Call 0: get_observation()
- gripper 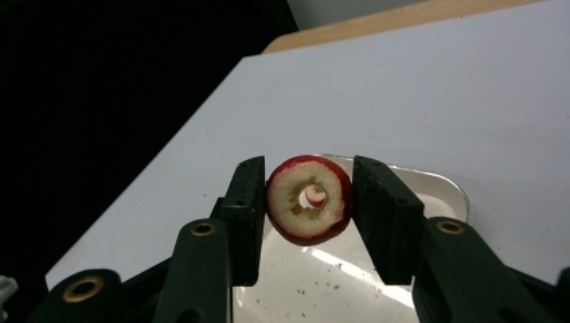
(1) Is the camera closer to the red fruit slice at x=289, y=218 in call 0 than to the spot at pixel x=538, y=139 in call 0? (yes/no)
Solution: Yes
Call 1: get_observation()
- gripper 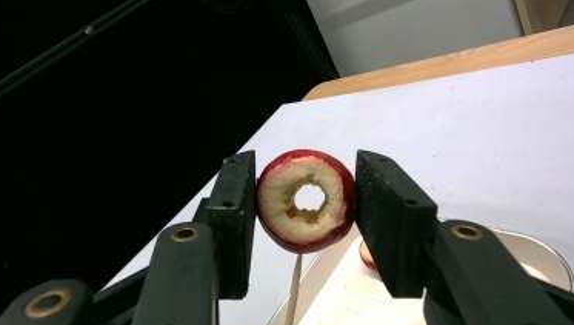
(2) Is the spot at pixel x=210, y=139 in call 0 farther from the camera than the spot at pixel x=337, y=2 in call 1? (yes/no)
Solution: No
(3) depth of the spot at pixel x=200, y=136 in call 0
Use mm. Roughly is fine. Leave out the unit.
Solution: 475
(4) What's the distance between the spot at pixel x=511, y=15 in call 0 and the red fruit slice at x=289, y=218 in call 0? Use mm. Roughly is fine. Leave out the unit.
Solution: 325
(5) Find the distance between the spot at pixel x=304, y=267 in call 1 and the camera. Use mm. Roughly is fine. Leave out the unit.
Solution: 288
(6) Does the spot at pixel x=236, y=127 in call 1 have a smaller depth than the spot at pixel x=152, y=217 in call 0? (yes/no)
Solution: No
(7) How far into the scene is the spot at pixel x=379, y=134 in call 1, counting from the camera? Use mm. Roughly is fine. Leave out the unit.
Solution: 380
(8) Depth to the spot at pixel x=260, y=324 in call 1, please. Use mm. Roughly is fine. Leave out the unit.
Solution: 268
